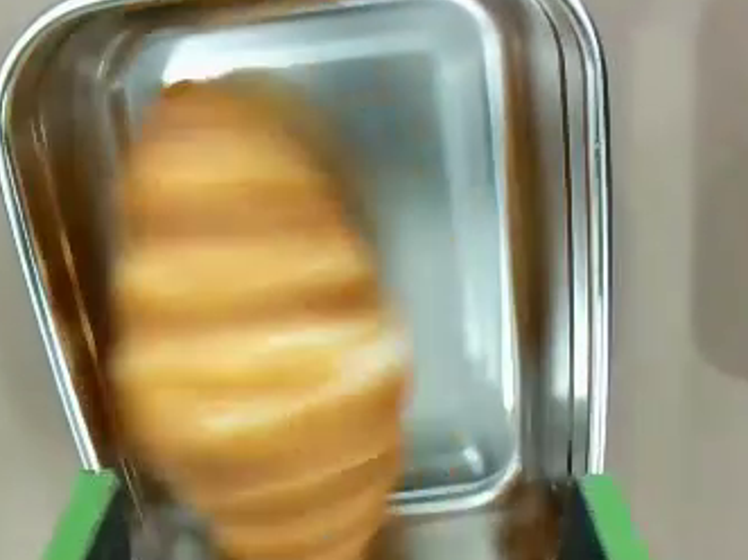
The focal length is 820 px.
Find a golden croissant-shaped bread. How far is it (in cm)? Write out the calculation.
Pixel: (258, 373)
Opposite edges: (116, 344), (406, 351)
Size in the image = √((406 − 116)² + (351 − 344)²) = 290 px
Actual size ≈ 6.8 cm
Depth = focal length × actual size ÷ size in the image = 820 × 6.8 ÷ 290 = 19.2 cm
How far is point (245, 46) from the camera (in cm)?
20.3
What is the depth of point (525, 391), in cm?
23.6
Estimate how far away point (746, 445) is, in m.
0.260
